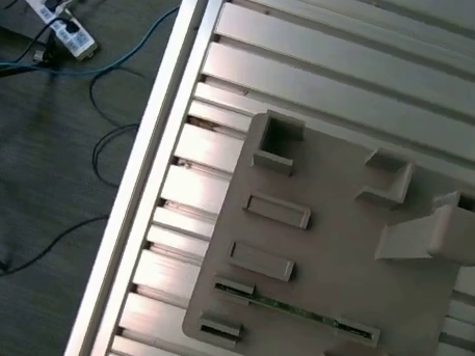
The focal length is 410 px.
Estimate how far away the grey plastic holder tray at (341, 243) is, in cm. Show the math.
Physical size ≈ 21.5 cm
Edge pixels: (219, 219), (449, 298)
Size in the image = sqrt((449 - 219)^2 + (298 - 219)^2) = 243 px
Depth = focal length * physical size / size in the image = 410 * 21.5 / 243 = 36.3 cm
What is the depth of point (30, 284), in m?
1.183
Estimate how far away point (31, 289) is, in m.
1.183
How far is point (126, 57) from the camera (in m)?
1.218
